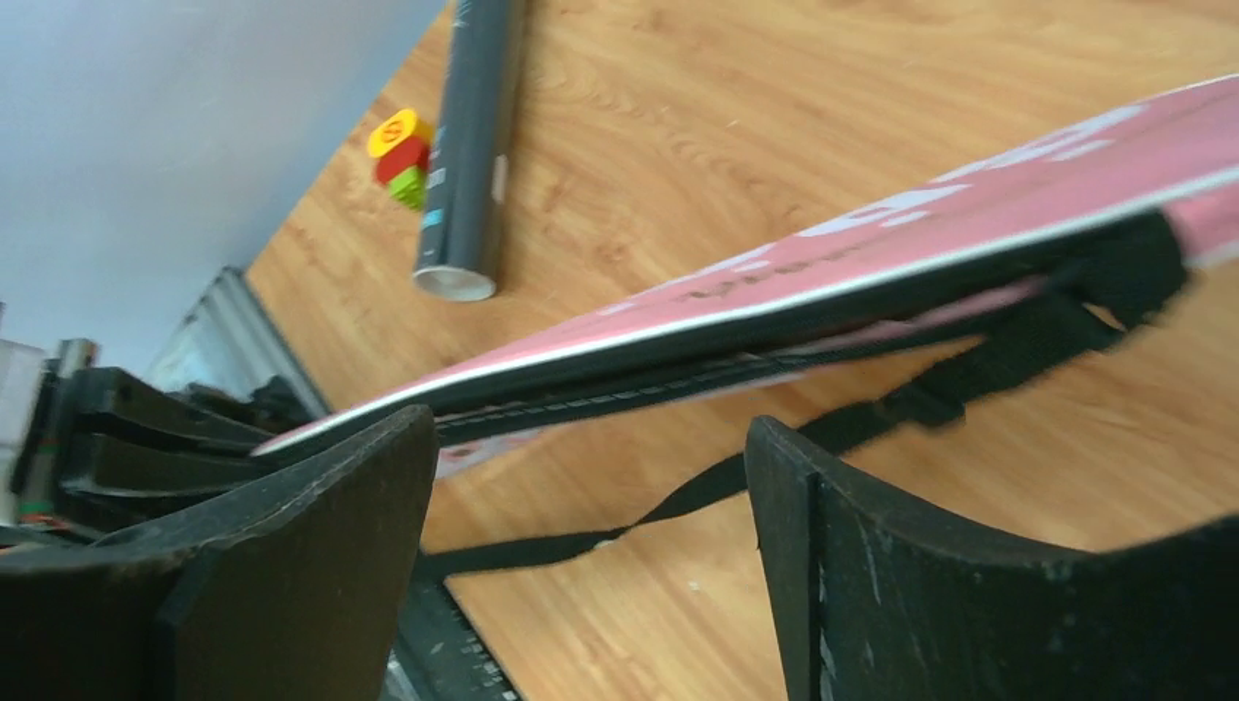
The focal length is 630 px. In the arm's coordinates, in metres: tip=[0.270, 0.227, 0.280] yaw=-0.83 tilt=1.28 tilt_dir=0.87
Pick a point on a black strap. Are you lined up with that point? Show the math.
Black strap: pixel (1124, 281)
Spot straight below the gripper: (789, 526)
Offset right in the image ≈ 0.141 m
Offset up in the image ≈ 0.054 m
Image right, in the arm's axes = (cos(yaw), sin(yaw)) = (cos(-0.83), sin(-0.83)) = (0.675, -0.738)
Image up, in the arm's axes = (-sin(yaw), cos(yaw)) = (0.738, 0.675)
Move = offset right × image right + offset up × image up = 0.141 × (0.675, -0.738) + 0.054 × (0.738, 0.675) = (0.135, -0.068) m
New position = tip + move = (0.270, 0.227) + (0.135, -0.068) = (0.405, 0.159) m
Length of the move = √(0.135² + (-0.068)²) = 0.151 m
Lined up (within 0.02 m)? 0.151 ≥ 0.02, so no
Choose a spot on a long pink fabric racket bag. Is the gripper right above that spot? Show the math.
Long pink fabric racket bag: pixel (1026, 256)
Spot straight below the gripper: (789, 526)
Offset right in the image ≈ 0.113 m
Offset up in the image ≈ 0.062 m
Image right, in the arm's axes = (cos(yaw), sin(yaw)) = (cos(-0.83), sin(-0.83)) = (0.675, -0.738)
Image up, in the arm's axes = (-sin(yaw), cos(yaw)) = (0.738, 0.675)
Move = offset right × image right + offset up × image up = 0.113 × (0.675, -0.738) + 0.062 × (0.738, 0.675) = (0.122, -0.042) m
New position = tip + move = (0.270, 0.227) + (0.122, -0.042) = (0.392, 0.185) m
Length of the move = √(0.122² + (-0.042)²) = 0.129 m
Lined up (within 0.02 m)? 0.129 ≥ 0.02, so no
